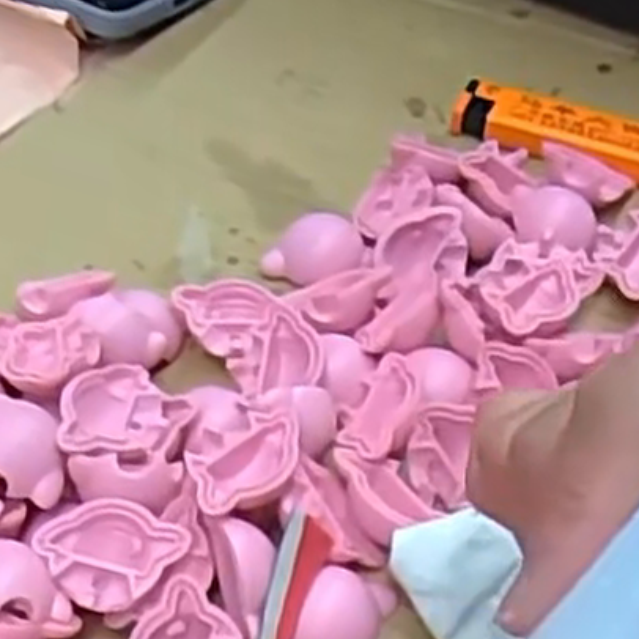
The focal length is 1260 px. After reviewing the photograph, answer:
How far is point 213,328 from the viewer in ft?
1.242

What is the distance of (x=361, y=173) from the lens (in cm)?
45.2

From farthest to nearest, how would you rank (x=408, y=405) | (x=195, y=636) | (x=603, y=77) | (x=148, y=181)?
1. (x=603, y=77)
2. (x=148, y=181)
3. (x=408, y=405)
4. (x=195, y=636)

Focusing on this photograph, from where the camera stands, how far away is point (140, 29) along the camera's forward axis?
0.485 metres

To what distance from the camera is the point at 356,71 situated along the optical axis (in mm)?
493

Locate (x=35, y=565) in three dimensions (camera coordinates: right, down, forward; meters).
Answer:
(-0.072, 0.062, 0.312)

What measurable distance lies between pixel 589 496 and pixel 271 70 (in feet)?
1.042

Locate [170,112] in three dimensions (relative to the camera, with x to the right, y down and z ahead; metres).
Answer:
(-0.055, -0.077, 0.466)

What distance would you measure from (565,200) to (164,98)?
155 mm

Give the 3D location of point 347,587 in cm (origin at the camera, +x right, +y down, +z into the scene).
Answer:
(0.7, 7.0, 32.6)

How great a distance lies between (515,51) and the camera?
1.672 feet

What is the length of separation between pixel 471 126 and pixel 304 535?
0.207m

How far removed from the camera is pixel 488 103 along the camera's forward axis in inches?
18.38

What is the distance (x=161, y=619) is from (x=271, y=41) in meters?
0.271

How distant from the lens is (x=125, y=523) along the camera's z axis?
32.1 centimetres

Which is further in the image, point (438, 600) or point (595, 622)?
point (438, 600)

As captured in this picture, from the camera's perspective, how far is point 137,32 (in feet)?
1.593

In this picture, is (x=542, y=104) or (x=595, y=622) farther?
(x=542, y=104)

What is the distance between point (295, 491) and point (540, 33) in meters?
0.263

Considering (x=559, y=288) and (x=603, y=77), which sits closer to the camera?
(x=559, y=288)

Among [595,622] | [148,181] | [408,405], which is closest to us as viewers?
[595,622]

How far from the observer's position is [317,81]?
19.22 inches

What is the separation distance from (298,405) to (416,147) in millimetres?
125
